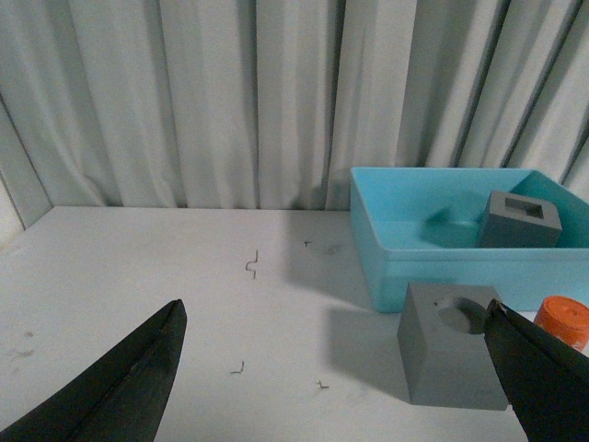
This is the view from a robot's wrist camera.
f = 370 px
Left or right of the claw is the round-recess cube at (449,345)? Confirmed: right.
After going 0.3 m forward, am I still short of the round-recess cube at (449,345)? no
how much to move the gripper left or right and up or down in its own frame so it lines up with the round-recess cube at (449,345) The gripper should go 0.125 m to the right and 0.178 m down.
